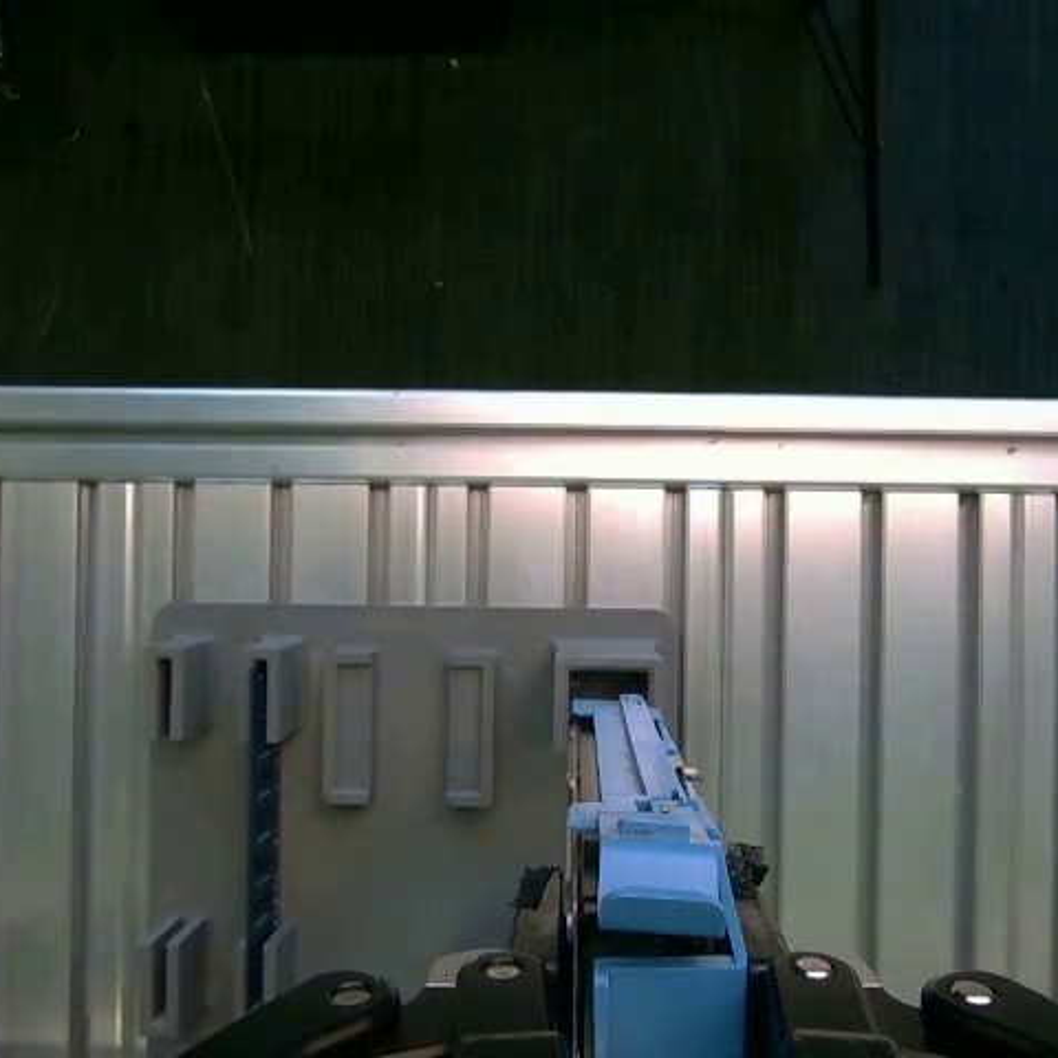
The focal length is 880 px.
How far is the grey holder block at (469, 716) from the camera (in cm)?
33.6
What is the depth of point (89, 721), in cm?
34.9
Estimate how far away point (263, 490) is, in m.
0.349
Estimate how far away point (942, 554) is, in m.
0.352
